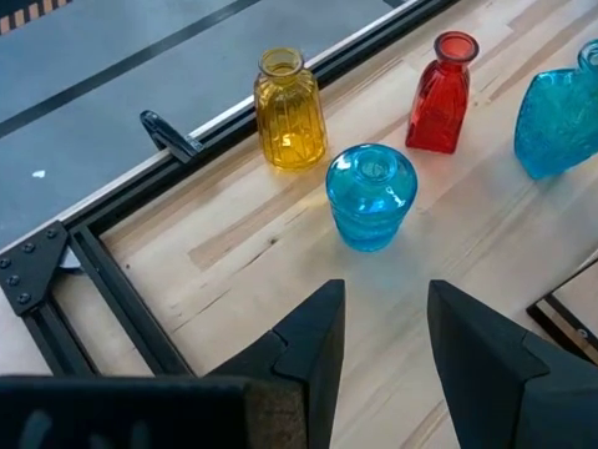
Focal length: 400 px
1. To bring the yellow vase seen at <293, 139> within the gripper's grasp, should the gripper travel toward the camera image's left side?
yes
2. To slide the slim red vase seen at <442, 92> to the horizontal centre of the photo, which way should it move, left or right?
left
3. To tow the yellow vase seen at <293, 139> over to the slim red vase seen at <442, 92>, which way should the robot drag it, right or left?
right
